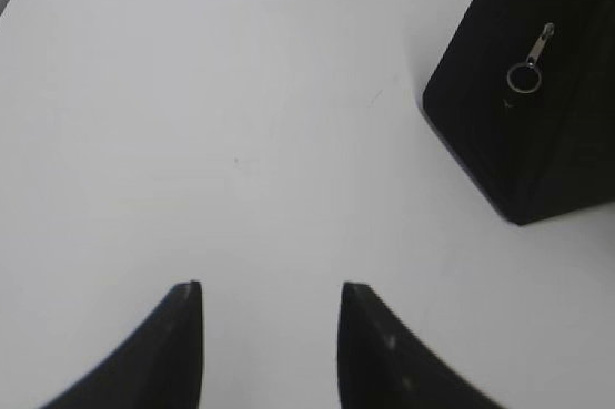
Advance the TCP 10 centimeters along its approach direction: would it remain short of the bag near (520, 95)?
yes
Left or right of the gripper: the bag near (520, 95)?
right
